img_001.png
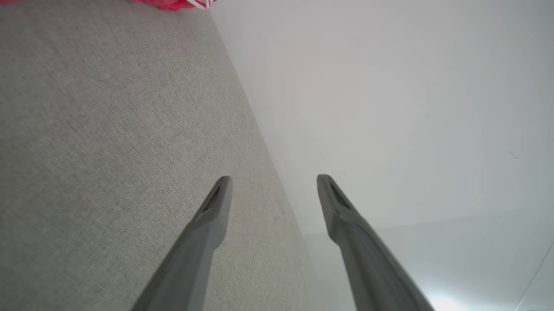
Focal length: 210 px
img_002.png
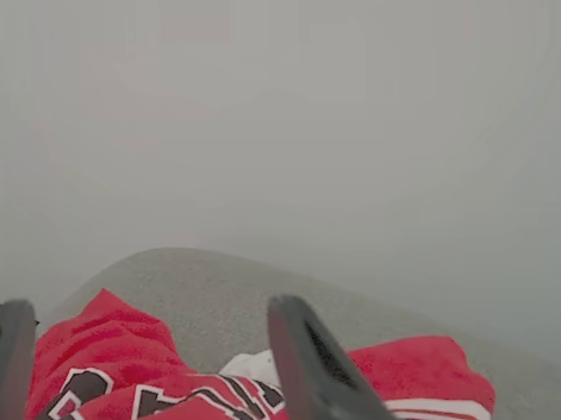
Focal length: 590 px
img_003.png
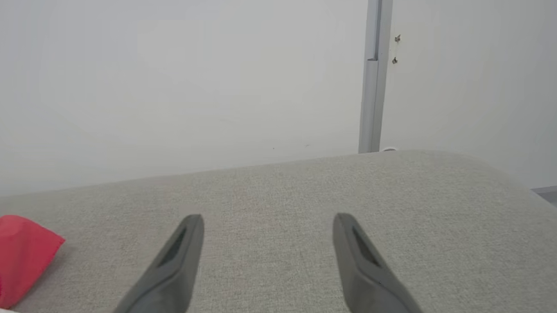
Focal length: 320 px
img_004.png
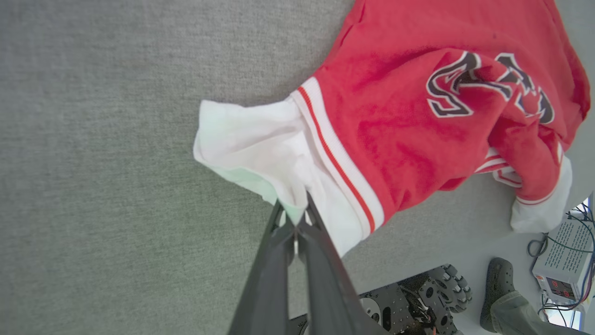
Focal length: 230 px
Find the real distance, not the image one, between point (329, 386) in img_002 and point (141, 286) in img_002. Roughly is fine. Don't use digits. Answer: thirty-four centimetres
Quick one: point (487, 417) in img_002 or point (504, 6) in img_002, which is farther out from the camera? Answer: point (504, 6) in img_002
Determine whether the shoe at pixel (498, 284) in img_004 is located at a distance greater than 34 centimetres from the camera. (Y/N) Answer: Y
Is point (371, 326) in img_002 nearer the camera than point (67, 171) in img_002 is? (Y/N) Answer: Y
